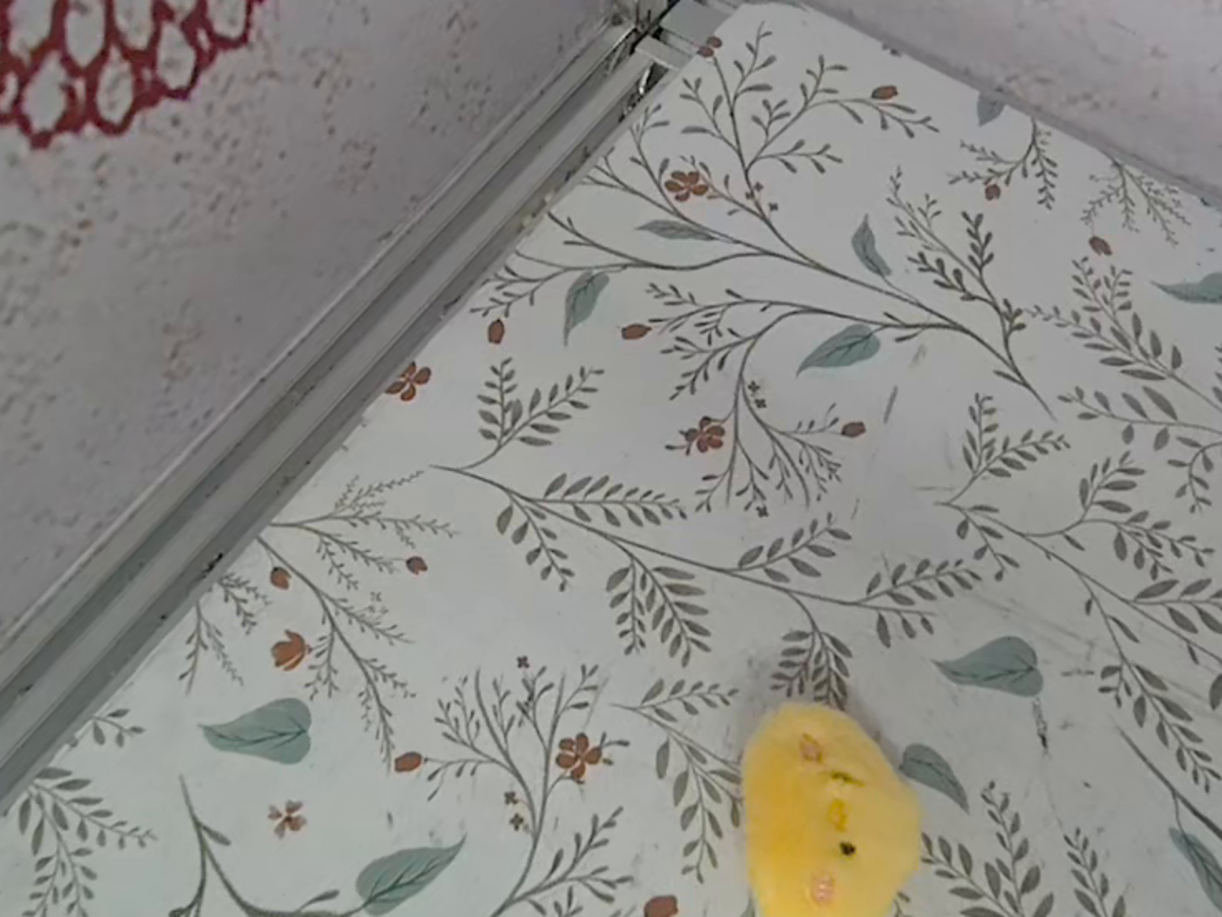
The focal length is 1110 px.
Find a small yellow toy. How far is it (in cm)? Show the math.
Location: (831, 811)
Opposite edges: (745, 832), (919, 832)
Size in pixels = 919 - 745 = 174 px
Real size ~ 4.7 cm
Distance from the camera = focal length * real size / size in pixels = 1110 * 4.7 / 174 = 30.0 cm
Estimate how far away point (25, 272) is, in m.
0.338
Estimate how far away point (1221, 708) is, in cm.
33.6
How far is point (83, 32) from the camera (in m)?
0.315
